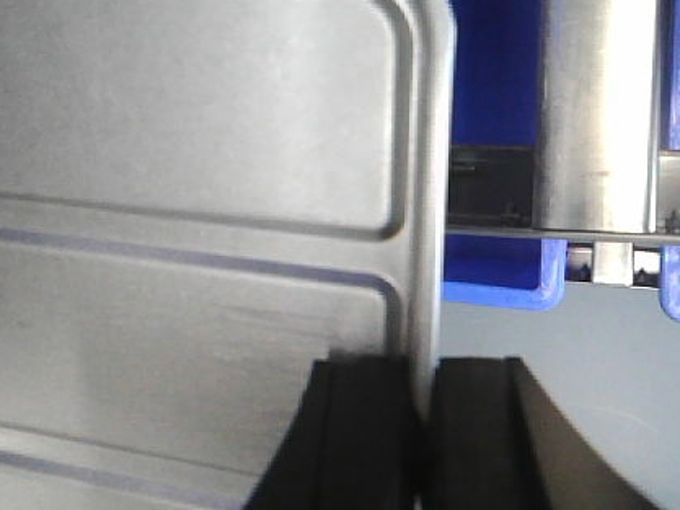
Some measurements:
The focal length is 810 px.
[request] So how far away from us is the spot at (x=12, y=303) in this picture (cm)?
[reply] 16.8
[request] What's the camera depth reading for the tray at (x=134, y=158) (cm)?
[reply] 15.3
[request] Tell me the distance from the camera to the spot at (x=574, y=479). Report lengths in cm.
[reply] 8.4
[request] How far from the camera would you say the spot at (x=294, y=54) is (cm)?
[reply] 13.3
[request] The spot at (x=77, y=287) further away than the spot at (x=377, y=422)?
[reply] yes
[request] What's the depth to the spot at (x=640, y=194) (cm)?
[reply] 24.2
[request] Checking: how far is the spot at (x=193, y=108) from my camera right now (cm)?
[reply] 14.5
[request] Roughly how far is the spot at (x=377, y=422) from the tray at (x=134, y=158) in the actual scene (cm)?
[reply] 7.8
